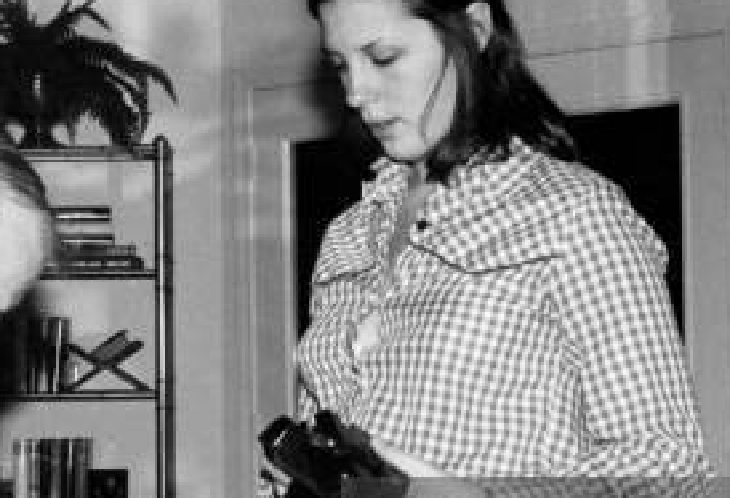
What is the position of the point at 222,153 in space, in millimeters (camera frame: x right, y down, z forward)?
(-391, -263, 5548)

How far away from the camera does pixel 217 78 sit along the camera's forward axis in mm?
5555

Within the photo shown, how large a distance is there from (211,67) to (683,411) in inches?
153

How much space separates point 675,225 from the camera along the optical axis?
4.73 meters

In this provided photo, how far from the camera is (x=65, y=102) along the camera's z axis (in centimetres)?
522

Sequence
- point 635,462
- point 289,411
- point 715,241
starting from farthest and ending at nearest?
point 289,411, point 715,241, point 635,462

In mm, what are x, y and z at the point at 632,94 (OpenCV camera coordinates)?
(614, -354, 4755)

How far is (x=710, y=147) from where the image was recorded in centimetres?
461

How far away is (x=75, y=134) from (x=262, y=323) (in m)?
0.72

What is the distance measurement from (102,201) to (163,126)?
0.27 meters

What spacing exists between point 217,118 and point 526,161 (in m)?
3.74

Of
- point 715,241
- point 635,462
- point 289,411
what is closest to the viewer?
point 635,462

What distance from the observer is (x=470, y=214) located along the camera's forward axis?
183 centimetres

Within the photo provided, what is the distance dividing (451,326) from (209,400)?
3.78 meters

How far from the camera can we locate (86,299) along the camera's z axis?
5.49 m

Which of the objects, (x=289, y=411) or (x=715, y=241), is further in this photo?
(x=289, y=411)

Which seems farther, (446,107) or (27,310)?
(27,310)

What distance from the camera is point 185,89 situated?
18.2 ft

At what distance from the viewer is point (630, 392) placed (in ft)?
5.79

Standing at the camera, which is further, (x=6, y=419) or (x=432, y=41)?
(x=6, y=419)

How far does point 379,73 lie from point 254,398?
367cm

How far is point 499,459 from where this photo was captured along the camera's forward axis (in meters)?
1.78

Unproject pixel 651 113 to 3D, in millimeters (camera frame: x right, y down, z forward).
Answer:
(657, -311, 4752)
